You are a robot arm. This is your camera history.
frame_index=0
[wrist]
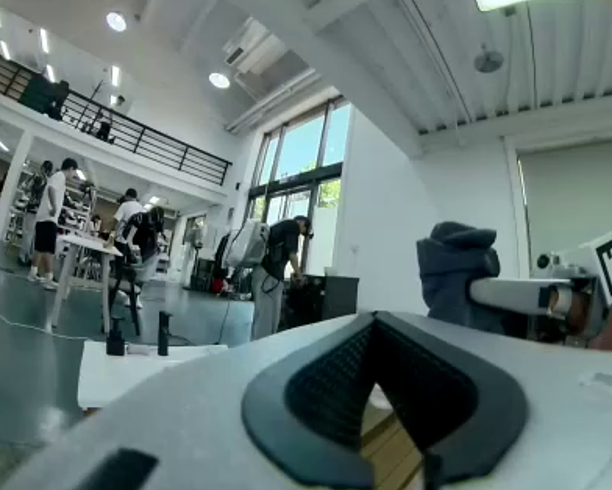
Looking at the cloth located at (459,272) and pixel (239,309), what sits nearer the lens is the cloth located at (459,272).
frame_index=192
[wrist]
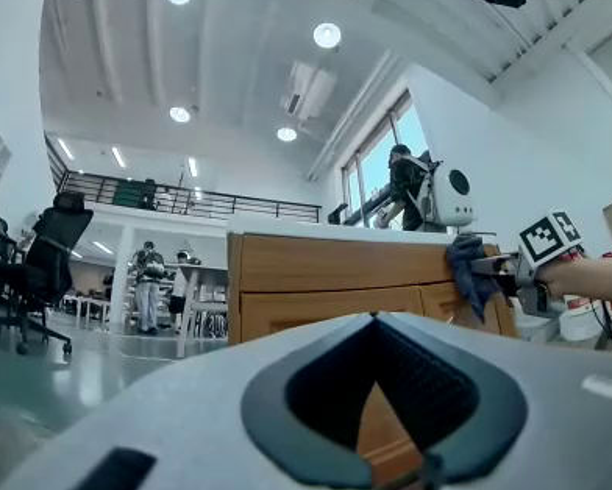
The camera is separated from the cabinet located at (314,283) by 0.32 m.
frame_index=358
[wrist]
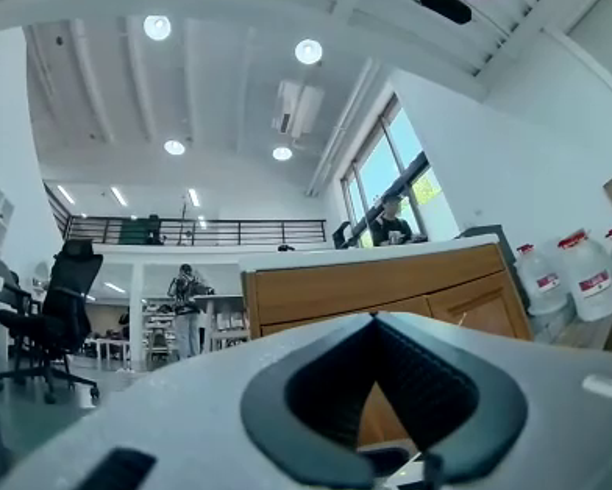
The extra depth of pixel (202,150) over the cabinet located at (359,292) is 6.90 m.
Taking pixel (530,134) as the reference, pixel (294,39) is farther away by 2.32 m.
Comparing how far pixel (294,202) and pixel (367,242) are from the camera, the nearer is pixel (367,242).
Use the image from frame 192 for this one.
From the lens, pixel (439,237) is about 0.41 m away.
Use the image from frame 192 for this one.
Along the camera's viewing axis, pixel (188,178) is 6.78 m out.
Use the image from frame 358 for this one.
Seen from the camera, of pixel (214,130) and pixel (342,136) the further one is pixel (214,130).
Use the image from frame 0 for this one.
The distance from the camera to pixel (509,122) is 1.63 m.
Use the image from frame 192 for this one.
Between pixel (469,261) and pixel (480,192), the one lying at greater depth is pixel (480,192).
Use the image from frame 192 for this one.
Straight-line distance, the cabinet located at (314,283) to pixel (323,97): 6.03 m.
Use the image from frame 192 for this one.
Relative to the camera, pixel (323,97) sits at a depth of 5.10 m.
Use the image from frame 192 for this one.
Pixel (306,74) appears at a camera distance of 4.48 m.
